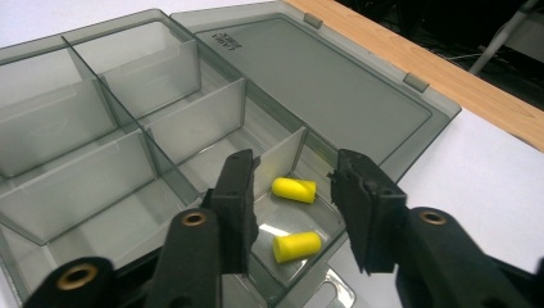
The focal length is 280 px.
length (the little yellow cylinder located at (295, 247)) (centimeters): 2.3
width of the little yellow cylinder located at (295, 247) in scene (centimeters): 1.1
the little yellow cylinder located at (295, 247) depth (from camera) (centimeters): 13.2
